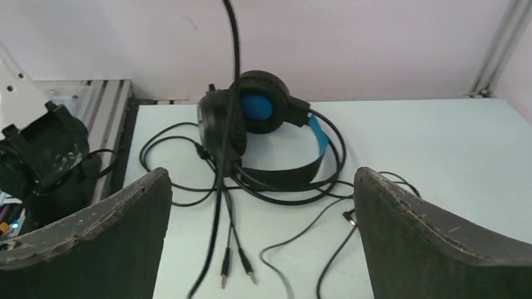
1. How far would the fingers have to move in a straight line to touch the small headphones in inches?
17.4 inches
